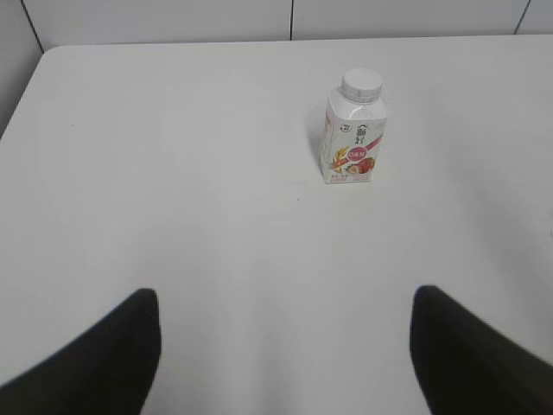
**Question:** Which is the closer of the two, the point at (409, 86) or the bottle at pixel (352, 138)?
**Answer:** bottle at pixel (352, 138)

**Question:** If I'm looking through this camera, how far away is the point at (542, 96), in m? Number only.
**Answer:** 0.605

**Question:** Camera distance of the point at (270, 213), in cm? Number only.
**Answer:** 44.9

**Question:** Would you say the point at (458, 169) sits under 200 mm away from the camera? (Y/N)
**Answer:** N

